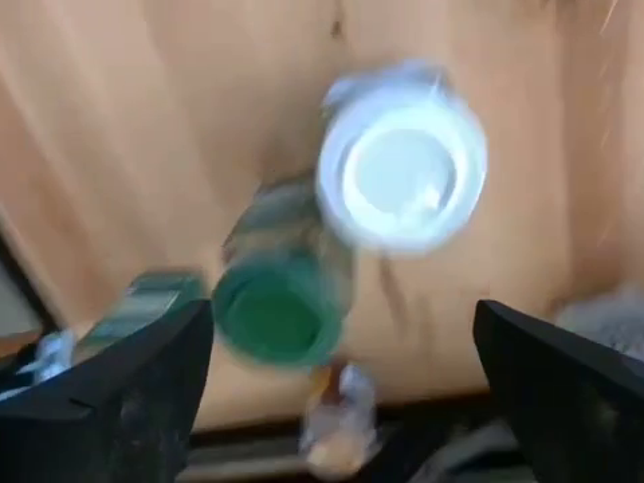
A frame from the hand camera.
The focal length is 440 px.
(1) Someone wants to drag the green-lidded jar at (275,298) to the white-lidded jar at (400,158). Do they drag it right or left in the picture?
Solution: right
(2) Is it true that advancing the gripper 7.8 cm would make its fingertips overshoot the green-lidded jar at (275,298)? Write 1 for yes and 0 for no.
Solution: 1
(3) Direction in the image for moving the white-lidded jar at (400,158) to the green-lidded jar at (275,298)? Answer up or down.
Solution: down
